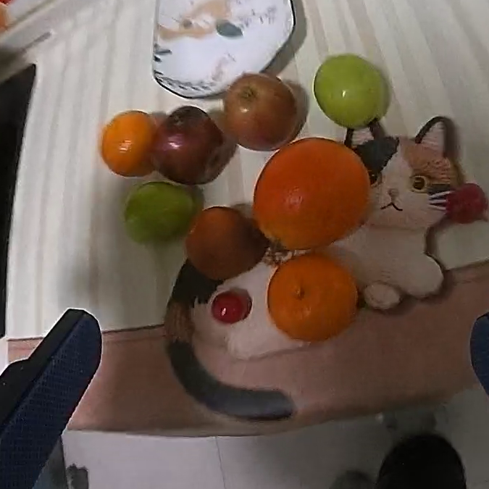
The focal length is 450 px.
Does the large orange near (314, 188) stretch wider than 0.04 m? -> yes
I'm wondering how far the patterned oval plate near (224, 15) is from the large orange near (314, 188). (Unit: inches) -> 10.7
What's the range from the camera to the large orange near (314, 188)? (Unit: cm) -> 29.7
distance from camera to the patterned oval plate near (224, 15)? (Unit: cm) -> 47.1
